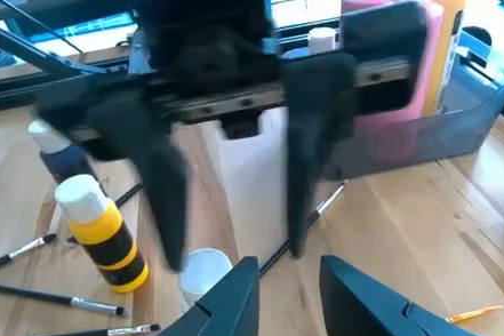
If the robot picked up the grey tray @ [470, 109], it would carry it to the yellow-and-black bottle @ [105, 233] by moving it to the left in the frame.
Sliding the grey tray @ [470, 109] over to the yellow-and-black bottle @ [105, 233] would move it in the image in this vertical direction: down.
